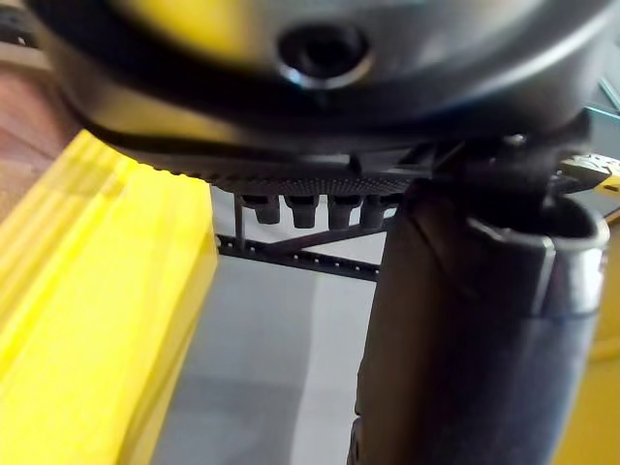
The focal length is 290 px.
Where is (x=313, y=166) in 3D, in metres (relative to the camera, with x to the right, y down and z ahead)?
(-0.002, -0.017, 0.060)

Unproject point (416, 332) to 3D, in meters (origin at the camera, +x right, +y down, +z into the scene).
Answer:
(0.019, 0.017, 0.061)

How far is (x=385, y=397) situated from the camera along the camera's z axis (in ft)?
0.233

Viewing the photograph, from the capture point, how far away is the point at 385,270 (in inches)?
2.93

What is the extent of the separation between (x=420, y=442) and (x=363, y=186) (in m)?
0.059

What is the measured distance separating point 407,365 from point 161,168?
69mm

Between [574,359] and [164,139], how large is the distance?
84 millimetres

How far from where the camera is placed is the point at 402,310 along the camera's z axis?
0.066 meters

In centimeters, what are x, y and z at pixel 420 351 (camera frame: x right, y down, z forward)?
(2.0, 2.1, 6.0)

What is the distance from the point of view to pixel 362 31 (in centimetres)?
4.2

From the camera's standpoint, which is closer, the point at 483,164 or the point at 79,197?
the point at 483,164

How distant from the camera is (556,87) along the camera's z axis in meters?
0.047

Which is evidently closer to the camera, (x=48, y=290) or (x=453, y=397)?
(x=453, y=397)

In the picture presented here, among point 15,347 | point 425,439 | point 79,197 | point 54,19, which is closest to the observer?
point 54,19

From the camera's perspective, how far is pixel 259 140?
2.13 inches

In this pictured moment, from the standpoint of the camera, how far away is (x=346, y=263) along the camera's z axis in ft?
2.418

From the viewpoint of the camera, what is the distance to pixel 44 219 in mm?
185

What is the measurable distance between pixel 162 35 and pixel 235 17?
0.012m

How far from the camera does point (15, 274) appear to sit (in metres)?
0.164

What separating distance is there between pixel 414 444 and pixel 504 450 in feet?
0.058

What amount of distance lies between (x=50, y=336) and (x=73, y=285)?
0.116ft

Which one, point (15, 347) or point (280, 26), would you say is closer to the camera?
point (280, 26)

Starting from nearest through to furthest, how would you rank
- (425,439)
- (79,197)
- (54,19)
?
(54,19) < (425,439) < (79,197)
